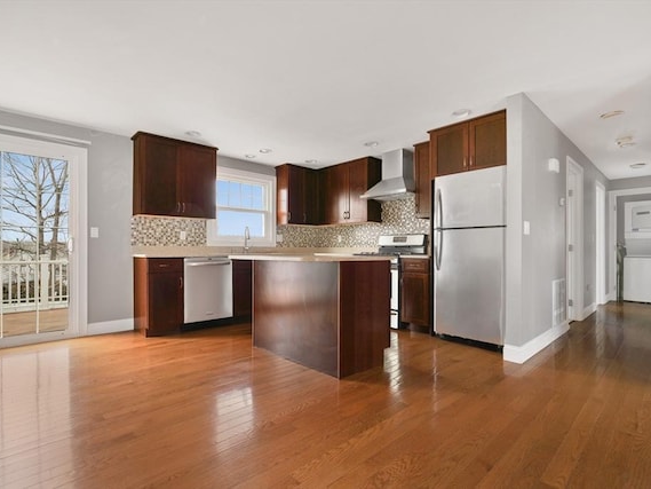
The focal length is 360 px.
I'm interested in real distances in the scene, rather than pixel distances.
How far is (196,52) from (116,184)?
2.36 meters

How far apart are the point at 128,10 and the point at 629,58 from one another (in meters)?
3.18

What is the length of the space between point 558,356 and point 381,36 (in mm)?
2974

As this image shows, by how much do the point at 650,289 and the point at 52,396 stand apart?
8.00 m

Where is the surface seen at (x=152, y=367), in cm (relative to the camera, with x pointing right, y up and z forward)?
(-139, -99, 288)

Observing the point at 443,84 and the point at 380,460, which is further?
the point at 443,84

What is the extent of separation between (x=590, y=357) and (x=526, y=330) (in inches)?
24.1

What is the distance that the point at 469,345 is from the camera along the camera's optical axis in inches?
137

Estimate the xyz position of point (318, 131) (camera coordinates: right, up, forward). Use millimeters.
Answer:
(-75, 1281, 4021)

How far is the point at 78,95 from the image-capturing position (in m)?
3.06

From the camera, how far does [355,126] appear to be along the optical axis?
387cm

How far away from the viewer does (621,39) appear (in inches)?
84.9

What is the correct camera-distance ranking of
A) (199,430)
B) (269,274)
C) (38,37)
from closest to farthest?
(199,430) → (38,37) → (269,274)

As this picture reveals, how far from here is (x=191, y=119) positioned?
3635 mm

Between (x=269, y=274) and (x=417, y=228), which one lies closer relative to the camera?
(x=269, y=274)

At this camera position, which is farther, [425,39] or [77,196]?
[77,196]

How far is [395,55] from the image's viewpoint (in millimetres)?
2394

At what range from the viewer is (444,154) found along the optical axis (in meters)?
3.74

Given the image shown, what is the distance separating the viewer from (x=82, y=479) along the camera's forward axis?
58.2 inches

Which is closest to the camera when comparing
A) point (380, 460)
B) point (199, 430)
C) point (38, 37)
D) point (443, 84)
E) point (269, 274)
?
point (380, 460)

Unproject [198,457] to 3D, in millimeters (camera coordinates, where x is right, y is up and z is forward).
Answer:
(-575, -966, 1622)

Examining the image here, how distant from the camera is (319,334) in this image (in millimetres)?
2755

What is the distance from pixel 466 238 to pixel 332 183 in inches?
109
